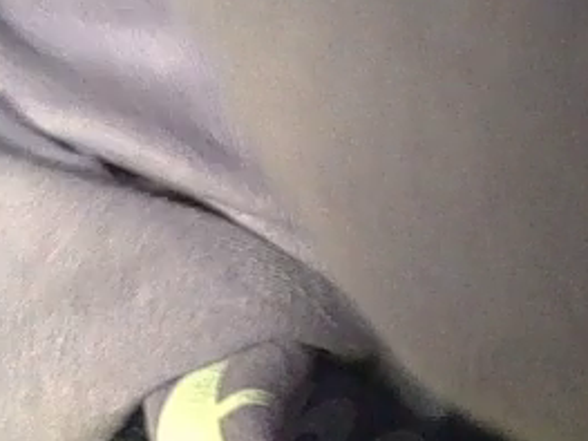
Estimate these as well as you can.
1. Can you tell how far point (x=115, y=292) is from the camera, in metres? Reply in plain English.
The camera sees point (x=115, y=292) at a depth of 0.110 m.
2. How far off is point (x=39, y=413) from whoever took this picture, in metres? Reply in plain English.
The distance between the lens and point (x=39, y=413) is 0.110 m.
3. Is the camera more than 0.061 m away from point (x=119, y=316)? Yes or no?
yes
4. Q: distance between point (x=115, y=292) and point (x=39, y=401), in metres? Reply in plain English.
Taking depth into account, point (x=115, y=292) and point (x=39, y=401) are 0.018 m apart.
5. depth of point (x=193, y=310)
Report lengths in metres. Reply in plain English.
The distance between the lens and point (x=193, y=310) is 0.104 m.
